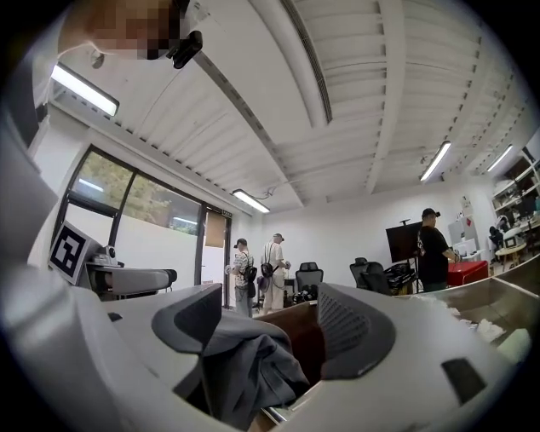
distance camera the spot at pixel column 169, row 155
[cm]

The spot at pixel column 169, row 155 appears at a camera distance of 180.6 cm.

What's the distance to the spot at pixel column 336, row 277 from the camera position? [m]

Relative to the camera, the spot at pixel column 336, row 277 sits at a depth of 2.941 m.

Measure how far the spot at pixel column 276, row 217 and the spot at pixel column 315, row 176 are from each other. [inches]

The straight-line distance between the spot at pixel column 276, row 217 and the spot at pixel column 315, row 176 is 74.4 in.

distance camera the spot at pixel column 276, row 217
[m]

From the viewpoint of this photo, the spot at pixel column 276, row 217 is 4.126 m away.

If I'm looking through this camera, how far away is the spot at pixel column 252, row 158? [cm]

The camera is separated from the spot at pixel column 252, row 158 by 211.8 cm.

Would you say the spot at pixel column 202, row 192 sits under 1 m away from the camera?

No

